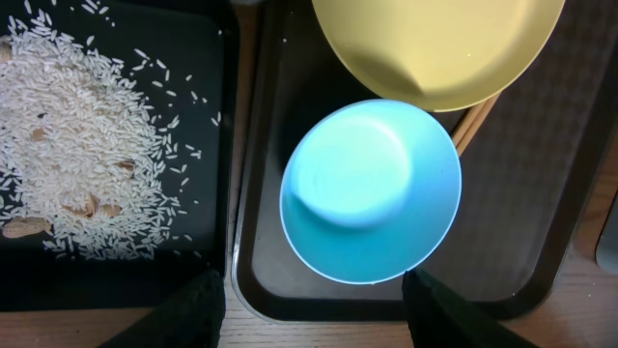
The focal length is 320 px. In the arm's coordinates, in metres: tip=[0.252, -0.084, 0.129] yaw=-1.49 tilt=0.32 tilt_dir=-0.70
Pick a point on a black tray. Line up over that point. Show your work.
Black tray: at (533, 155)
Where the gripper would land: (266, 177)
Offset right in the image ≈ 0.229 m
Offset up in the image ≈ 0.013 m
Image right, in the arm's axes = (cos(yaw), sin(yaw)) = (cos(-1.49), sin(-1.49)) = (0.081, -0.997)
Image up, in the arm's axes = (-sin(yaw), cos(yaw)) = (0.997, 0.081)
Move = offset right · image right + offset up · image up = 0.229 · (0.081, -0.997) + 0.013 · (0.997, 0.081) = (0.032, -0.227) m
New position = tip + move = (0.252, -0.084) + (0.032, -0.227) = (0.284, -0.311) m
Distance to move = √(0.032² + (-0.227)²) = 0.229 m
Already lined up (within 0.02 m)? 0.229 ≥ 0.02, so no
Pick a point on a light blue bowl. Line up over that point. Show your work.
Light blue bowl: at (372, 184)
Where the gripper would land: (266, 177)
Offset right in the image ≈ 0.080 m
Offset up in the image ≈ -0.007 m
Image right, in the arm's axes = (cos(yaw), sin(yaw)) = (cos(-1.49), sin(-1.49)) = (0.081, -0.997)
Image up, in the arm's axes = (-sin(yaw), cos(yaw)) = (0.997, 0.081)
Move = offset right · image right + offset up · image up = 0.080 · (0.081, -0.997) + (-0.007) · (0.997, 0.081) = (0.000, -0.080) m
New position = tip + move = (0.252, -0.084) + (0.000, -0.080) = (0.252, -0.164) m
Distance to move = √(0.000² + (-0.080)²) = 0.080 m
Already lined up (within 0.02 m)? 0.080 ≥ 0.02, so no
